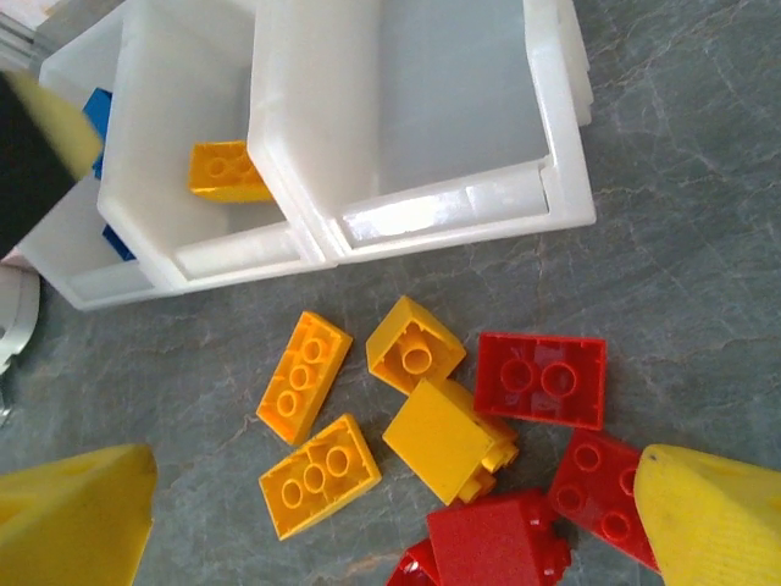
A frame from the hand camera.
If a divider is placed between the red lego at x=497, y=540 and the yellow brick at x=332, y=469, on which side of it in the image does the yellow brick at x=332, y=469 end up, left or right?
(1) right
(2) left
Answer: (2) left
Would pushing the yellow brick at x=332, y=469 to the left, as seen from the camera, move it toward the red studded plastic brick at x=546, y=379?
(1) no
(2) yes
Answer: (1) no
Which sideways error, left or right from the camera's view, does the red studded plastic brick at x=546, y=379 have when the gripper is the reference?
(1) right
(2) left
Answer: (1) right
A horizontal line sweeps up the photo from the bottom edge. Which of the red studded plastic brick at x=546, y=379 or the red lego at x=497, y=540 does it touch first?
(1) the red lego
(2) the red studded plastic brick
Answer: (1) the red lego
